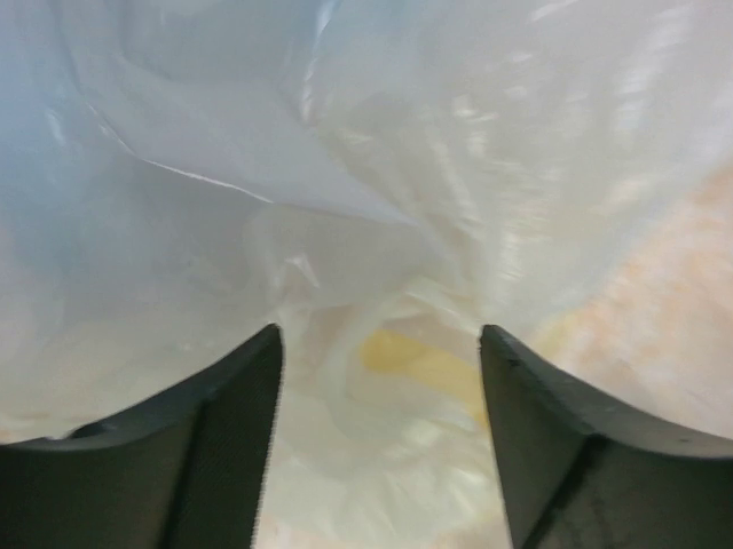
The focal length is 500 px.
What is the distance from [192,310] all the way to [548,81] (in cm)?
24.5

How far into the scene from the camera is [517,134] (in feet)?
0.955

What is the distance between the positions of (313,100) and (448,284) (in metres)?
0.129

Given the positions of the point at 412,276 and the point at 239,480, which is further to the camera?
the point at 412,276

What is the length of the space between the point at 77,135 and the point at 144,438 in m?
0.247

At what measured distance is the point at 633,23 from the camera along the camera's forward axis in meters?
0.305

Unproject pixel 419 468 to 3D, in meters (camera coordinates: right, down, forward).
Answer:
(0.029, 0.106, 0.269)

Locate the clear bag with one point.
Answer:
[462, 149]

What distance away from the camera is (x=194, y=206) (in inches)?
10.50

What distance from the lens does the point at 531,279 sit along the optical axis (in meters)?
0.285

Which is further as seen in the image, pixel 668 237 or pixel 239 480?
pixel 668 237

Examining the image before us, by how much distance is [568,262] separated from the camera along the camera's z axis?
11.35 inches

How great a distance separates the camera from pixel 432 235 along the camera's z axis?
0.907 ft

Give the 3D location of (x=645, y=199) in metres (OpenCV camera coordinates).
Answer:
(0.171, -0.046, 0.297)

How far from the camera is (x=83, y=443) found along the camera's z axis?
0.214 ft

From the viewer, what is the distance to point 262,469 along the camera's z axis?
12.9 cm

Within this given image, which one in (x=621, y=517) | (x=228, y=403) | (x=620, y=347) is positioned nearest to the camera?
(x=621, y=517)

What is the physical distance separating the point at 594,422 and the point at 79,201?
10.54 inches
